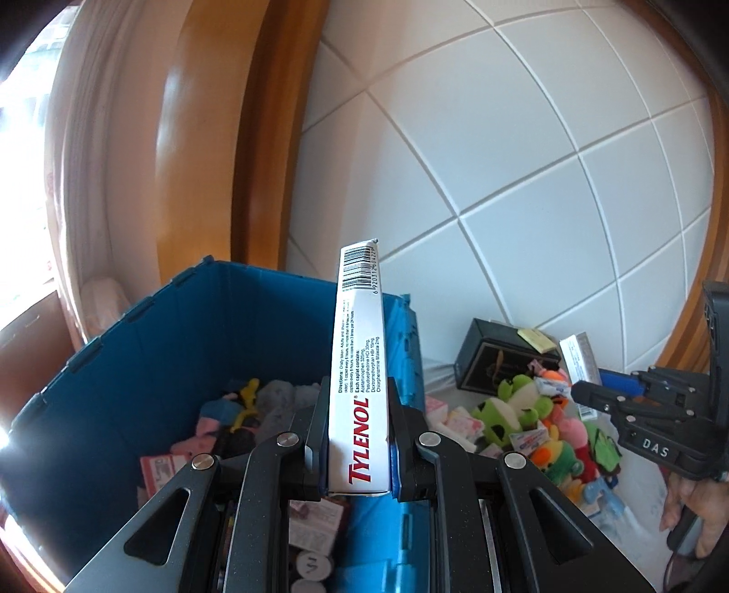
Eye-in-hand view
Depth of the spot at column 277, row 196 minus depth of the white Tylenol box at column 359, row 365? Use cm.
53.0 cm.
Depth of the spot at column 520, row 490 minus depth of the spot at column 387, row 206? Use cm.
-65.4 cm.
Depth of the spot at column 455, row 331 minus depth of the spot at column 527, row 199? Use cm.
21.7 cm.
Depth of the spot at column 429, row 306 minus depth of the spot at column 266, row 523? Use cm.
76.7 cm.
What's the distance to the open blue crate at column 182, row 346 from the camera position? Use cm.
42.6 cm.
